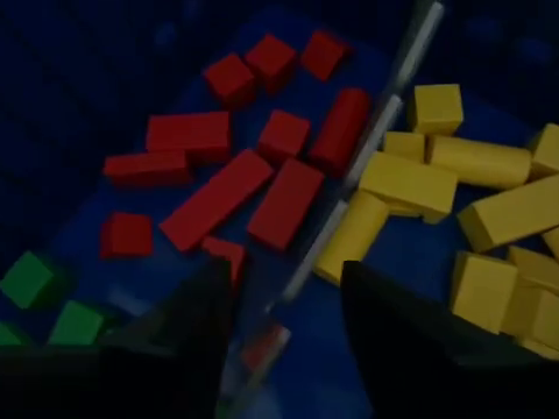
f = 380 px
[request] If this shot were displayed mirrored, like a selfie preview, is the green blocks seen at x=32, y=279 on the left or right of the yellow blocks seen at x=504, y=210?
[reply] right
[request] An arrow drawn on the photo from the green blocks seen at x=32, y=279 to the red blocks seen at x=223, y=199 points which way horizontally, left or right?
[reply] right
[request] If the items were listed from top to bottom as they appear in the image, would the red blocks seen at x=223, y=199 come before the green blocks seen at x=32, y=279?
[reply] yes
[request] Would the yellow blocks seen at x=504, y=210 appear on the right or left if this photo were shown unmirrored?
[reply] right
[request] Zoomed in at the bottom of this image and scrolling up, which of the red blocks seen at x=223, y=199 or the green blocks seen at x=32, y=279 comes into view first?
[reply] the green blocks
